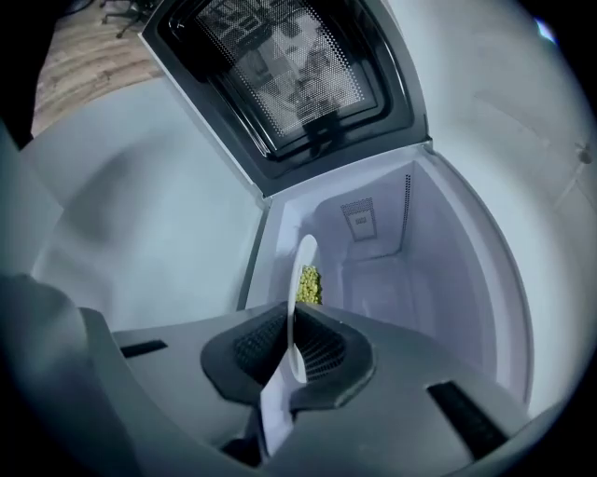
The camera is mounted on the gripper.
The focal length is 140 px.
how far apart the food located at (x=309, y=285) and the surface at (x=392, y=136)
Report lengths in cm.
19.5 cm
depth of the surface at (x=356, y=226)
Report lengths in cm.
28.3 cm
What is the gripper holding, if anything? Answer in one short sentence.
The gripper is holding a thin, curved white object.
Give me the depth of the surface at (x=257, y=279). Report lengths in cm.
15.3 cm
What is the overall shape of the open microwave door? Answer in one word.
Rectangular
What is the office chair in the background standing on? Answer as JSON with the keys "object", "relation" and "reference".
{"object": "office chair", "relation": "on", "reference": "wooden floor"}
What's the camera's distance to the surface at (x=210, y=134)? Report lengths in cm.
14.9 cm
